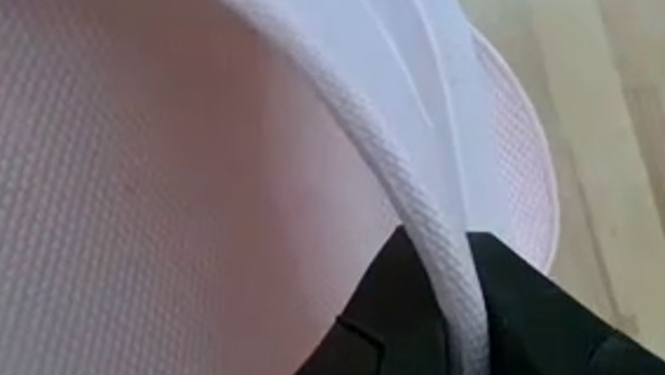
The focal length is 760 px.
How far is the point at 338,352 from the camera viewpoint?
2.78 inches

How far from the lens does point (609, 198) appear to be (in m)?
0.306

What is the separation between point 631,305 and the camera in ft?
0.981

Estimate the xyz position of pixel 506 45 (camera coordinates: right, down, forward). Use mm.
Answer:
(69, -56, 294)

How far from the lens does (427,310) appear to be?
0.079 meters

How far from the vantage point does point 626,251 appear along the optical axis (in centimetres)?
30.4

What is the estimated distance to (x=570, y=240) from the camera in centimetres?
28.8

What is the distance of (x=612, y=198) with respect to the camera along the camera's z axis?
12.09 inches

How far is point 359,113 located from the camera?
82mm

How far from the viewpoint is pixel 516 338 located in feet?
0.240
